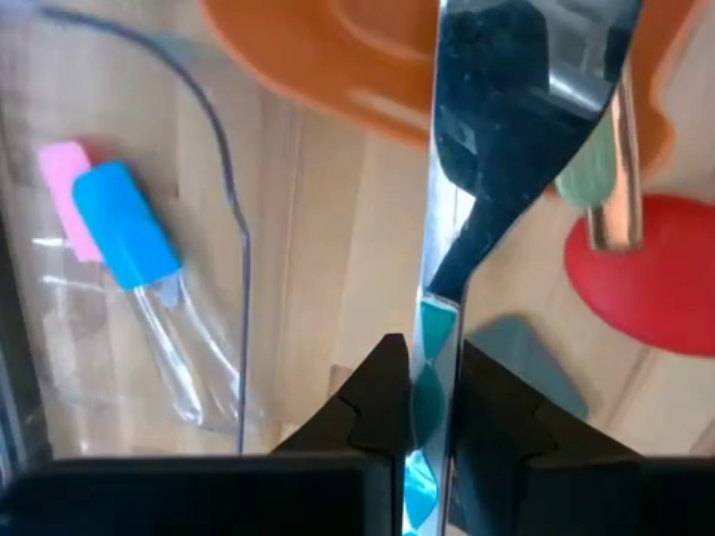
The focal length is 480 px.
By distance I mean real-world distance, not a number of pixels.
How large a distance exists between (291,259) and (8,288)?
16.6 cm

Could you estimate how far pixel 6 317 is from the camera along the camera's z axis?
286mm

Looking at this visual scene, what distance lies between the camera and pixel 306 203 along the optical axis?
0.24 meters

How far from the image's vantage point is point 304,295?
0.26 metres

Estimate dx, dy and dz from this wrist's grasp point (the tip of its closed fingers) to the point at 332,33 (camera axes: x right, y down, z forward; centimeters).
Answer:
(-2.4, -10.7, 7.1)

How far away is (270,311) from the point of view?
0.878 feet

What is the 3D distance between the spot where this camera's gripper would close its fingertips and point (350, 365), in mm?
174

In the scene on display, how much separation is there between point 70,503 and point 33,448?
379 millimetres

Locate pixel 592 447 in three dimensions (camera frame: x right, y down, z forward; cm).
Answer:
(2.9, 2.2, 5.8)

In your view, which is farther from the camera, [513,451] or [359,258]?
[359,258]

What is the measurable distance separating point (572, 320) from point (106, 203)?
239 millimetres

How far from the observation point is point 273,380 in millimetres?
289

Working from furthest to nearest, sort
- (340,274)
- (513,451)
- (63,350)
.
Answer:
(63,350) → (340,274) → (513,451)

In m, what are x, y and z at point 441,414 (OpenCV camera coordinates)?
(0.014, 0.024, 0.077)

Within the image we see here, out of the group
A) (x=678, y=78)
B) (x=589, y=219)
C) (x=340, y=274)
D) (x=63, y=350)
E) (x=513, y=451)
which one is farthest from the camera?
(x=63, y=350)

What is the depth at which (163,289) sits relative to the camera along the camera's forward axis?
265 mm

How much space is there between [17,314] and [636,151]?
32.3 centimetres

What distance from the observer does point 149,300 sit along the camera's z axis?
270mm

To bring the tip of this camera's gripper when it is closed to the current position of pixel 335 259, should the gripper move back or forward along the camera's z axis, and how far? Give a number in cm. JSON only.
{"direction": "forward", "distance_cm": 14.0}

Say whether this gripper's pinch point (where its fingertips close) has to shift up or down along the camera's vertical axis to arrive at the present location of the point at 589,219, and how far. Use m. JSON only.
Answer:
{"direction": "up", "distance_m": 0.034}

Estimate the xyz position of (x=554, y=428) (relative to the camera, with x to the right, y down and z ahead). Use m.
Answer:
(0.027, 0.022, 0.063)

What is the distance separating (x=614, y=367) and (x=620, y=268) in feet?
0.25

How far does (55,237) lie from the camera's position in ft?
0.86

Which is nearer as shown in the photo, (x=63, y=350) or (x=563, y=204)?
(x=563, y=204)

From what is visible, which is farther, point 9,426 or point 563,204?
point 9,426

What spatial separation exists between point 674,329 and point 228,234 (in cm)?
21.5

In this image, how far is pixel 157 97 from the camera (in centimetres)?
22.2
